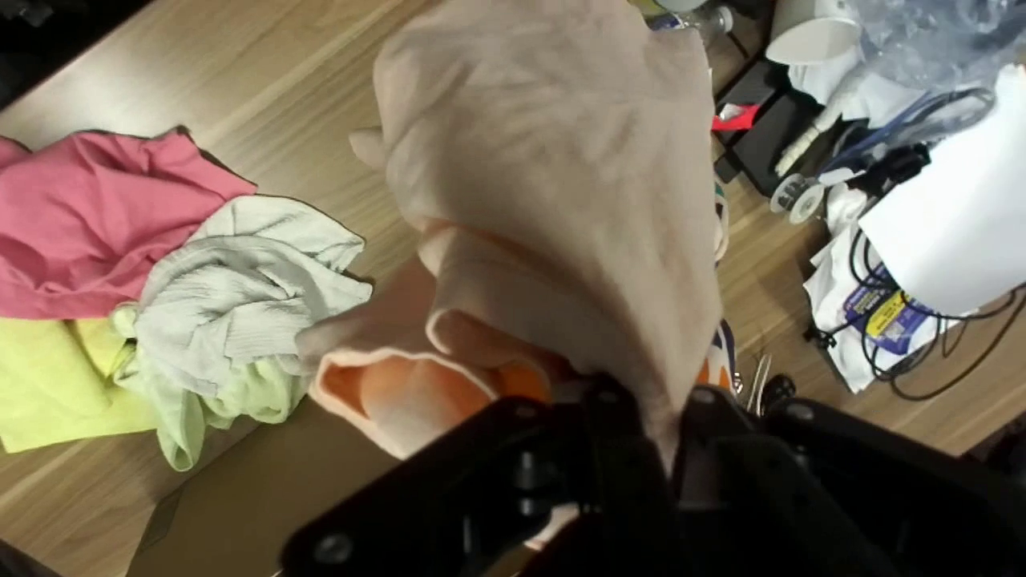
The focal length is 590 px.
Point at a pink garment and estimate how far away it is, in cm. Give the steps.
Pixel: (108, 197)
Opposite edges: (127, 136), (127, 300)
Size in pixels = 300 - 136 = 164 px
Actual size ≈ 15.3 cm
Distance = focal length · actual size / size in pixels = 590 · 15.3 / 164 = 55.0 cm
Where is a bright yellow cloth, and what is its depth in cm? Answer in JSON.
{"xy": [62, 401], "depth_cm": 58.2}
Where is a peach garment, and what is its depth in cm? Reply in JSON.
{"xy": [458, 329], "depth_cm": 15.4}
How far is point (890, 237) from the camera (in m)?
0.766
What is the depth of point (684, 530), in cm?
8.5
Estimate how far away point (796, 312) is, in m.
0.831
